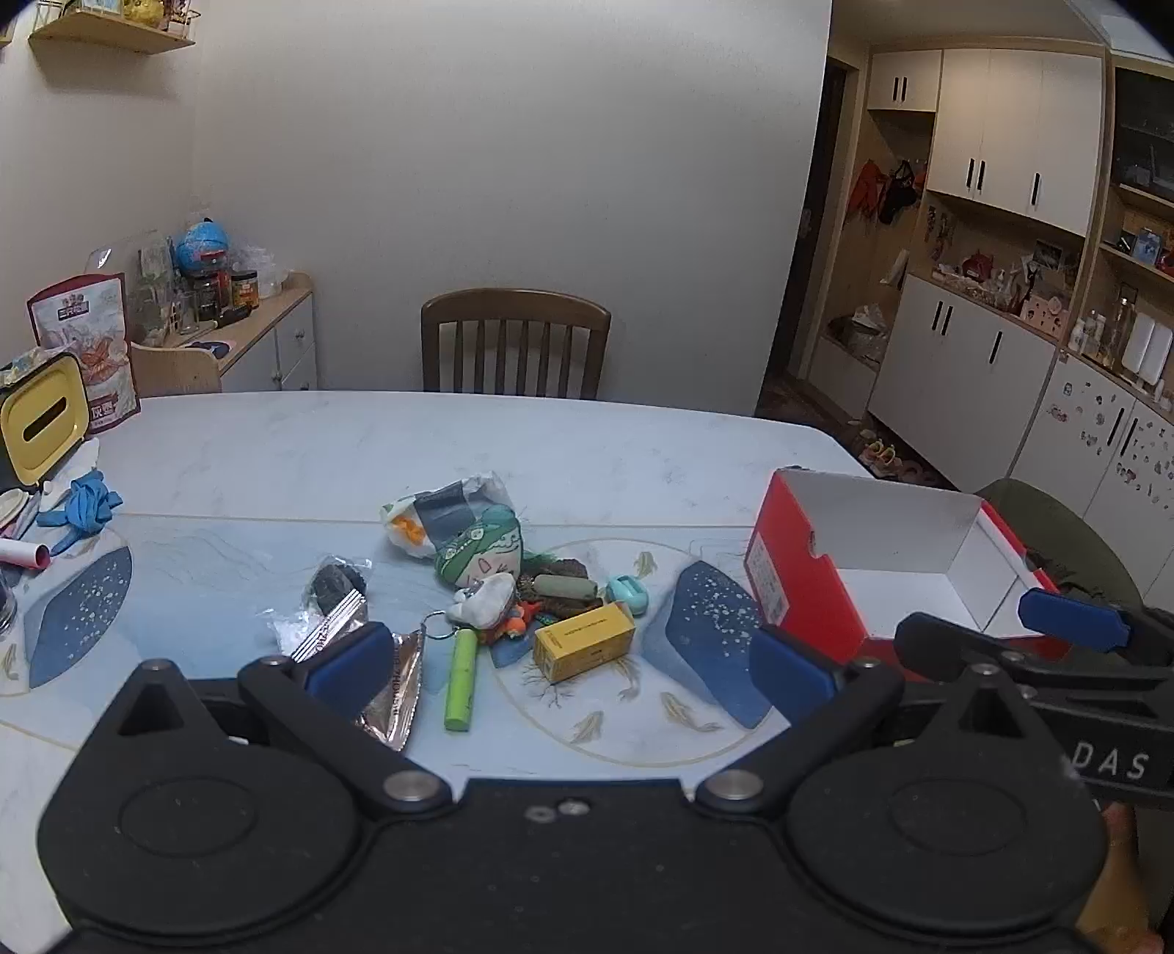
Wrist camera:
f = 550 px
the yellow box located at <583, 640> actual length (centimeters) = 7.6
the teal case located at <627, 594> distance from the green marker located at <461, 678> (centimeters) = 15.0
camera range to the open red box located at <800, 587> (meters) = 0.387
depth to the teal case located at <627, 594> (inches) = 16.9
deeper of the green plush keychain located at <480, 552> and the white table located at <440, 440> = white table
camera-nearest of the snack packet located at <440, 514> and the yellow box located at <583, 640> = yellow box
